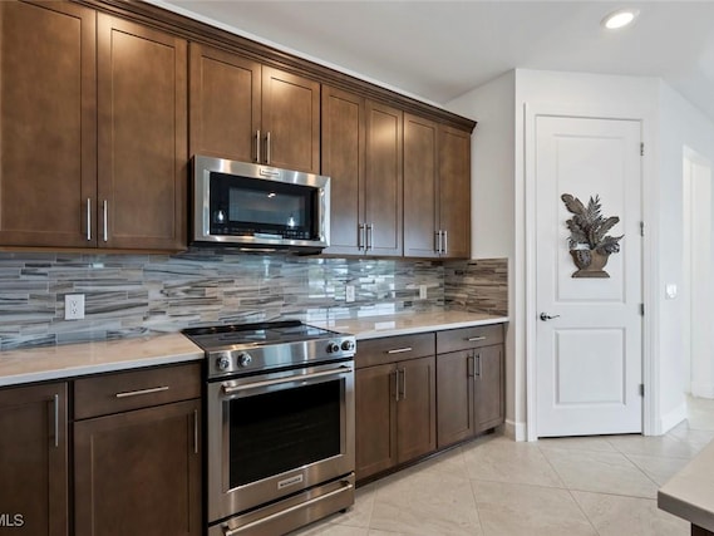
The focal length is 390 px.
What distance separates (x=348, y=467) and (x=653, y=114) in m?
3.41

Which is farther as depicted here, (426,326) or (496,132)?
(496,132)

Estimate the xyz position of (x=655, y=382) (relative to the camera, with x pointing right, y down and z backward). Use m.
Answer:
(2.26, 0.87, -3.04)

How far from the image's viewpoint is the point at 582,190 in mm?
3042

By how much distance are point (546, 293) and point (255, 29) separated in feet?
9.02

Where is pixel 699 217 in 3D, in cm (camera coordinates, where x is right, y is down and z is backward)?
(352, -52, -415)

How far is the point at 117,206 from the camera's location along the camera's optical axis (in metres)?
1.76

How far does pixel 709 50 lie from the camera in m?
2.74

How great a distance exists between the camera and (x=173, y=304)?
7.22 feet

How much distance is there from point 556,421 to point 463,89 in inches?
109

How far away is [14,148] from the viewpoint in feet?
4.95

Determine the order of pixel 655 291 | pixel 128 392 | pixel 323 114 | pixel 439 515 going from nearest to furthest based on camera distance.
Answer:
pixel 128 392 < pixel 439 515 < pixel 323 114 < pixel 655 291

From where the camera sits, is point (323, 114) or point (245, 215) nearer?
point (245, 215)

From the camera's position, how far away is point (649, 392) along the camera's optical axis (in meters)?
3.04

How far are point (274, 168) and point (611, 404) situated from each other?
9.97ft

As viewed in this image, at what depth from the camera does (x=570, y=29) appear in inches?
97.7

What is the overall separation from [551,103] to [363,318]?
2.19 m

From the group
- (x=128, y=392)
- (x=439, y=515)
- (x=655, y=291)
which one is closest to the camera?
(x=128, y=392)

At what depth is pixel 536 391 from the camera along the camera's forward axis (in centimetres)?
297

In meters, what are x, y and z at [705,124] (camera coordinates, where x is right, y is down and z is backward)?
(3.34, -1.38, -3.88)

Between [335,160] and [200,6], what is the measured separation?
115cm

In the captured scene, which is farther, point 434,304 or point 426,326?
point 434,304

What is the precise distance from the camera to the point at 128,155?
178 cm
